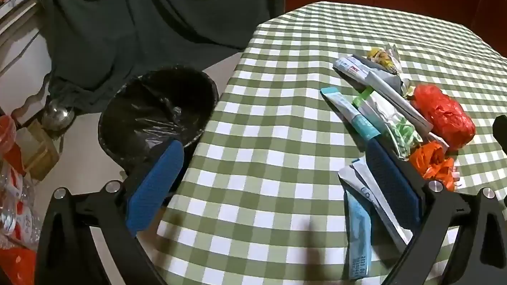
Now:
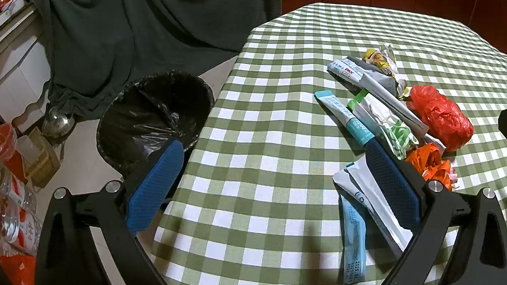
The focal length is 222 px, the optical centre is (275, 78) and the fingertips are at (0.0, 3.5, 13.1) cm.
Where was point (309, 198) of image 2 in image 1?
[315, 194]
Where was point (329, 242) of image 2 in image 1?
[334, 237]
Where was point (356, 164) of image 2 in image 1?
[361, 160]
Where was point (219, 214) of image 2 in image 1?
[224, 208]
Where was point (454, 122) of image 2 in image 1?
[457, 121]
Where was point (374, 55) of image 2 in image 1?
[379, 54]
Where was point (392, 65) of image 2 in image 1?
[397, 64]
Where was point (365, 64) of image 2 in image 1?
[370, 62]
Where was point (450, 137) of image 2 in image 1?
[453, 135]
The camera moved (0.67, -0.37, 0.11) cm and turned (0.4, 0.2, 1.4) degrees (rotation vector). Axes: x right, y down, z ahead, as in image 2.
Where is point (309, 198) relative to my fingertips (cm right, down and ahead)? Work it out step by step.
In image 1: (315, 194)
Lens distortion: too large to triangulate
Depth ≈ 16.4 cm
Right of the camera ≈ 2.9 cm
Down from the camera ≈ 10.1 cm
From the fingertips = (right, down, depth) − fingertips = (2.9, 10.1, 16.4) − (0.0, 3.5, 13.1) = (2.9, 6.6, 3.3) cm
Between the fingers? no
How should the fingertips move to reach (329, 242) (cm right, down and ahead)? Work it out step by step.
In image 1: (334, 237)
Lens distortion: too large to triangulate
Depth ≈ 13.3 cm
Right of the camera ≈ 4.2 cm
Down from the camera ≈ 12.7 cm
From the fingertips = (right, down, depth) − fingertips = (4.2, 12.7, 13.3) − (0.0, 3.5, 13.1) = (4.2, 9.2, 0.2) cm
Between the fingers? no
